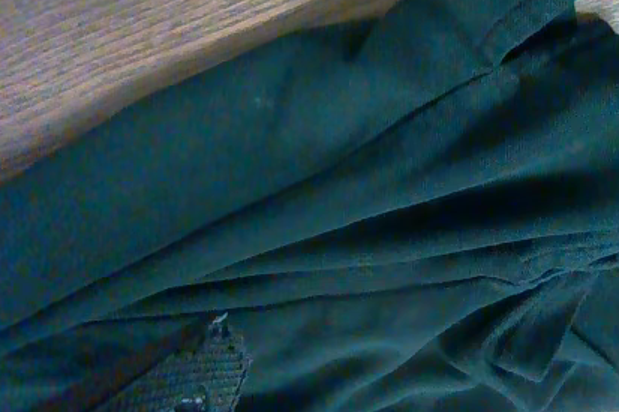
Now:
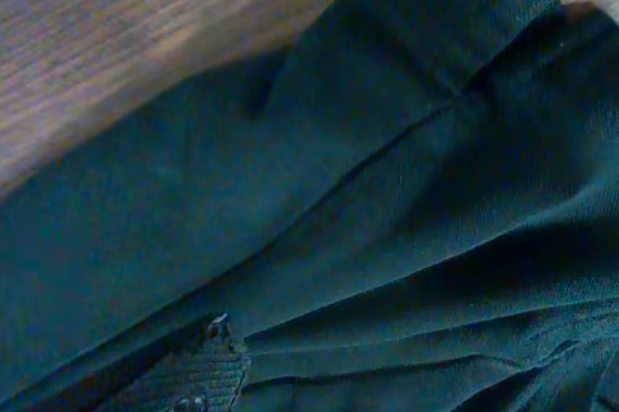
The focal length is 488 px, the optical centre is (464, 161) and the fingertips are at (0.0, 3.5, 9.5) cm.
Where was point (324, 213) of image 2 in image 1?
[382, 144]
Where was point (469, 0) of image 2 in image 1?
out of view
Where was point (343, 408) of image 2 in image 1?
[366, 319]
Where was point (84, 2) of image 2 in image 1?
out of view
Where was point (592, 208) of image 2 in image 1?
[582, 159]
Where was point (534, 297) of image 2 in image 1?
[532, 227]
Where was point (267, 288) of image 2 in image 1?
[326, 198]
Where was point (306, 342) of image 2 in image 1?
[342, 258]
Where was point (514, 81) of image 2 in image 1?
[537, 62]
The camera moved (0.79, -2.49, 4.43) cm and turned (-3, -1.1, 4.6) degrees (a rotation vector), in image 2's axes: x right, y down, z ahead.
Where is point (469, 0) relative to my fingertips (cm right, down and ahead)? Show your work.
In image 1: out of view, so can't triangulate
Depth by eye ≈ 11.8 cm
Right of the camera = (x - centre x) · depth / focal length = (469 - 464) · 11.8 / 488 = 0.1 cm
Down from the camera = (y - centre y) · depth / focal length = (0 - 161) · 11.8 / 488 = -3.9 cm
Offset = (right, down, depth) - fingertips = (0.1, -3.9, 11.8) - (0.0, 3.5, 9.5) = (0.1, -7.4, 2.3) cm
Between the fingers? no
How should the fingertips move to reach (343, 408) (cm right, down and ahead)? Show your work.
In image 1: (366, 319)
Lens distortion: small
With the camera's turn undone = (366, 319) rotated by (3, 1.1, -4.6) degrees = (389, 298)
Parallax in y = 298 - 408 = -110 px
Pixels from centre = 298 - 161 = 137 px
Depth = (focal length · move down - pixels from centre · move ahead) / parallax = (488 · (-2.49) - 137 · 4.43) / (-110) = (-1215.12 - 606.91) / (-110) = -1822.03 / (-110) = 16.6 cm
Right of the camera = (x - centre x) · depth / focal length = (343 - 464) · 16.6 / 488 = -4.1 cm
Down from the camera = (y - centre y) · depth / focal length = (408 - 161) · 16.6 / 488 = 8.4 cm
Offset = (right, down, depth) - fingertips = (-4.1, 8.4, 16.6) - (0.0, 3.5, 9.5) = (-4.1, 4.9, 7.1) cm
Between the fingers? no
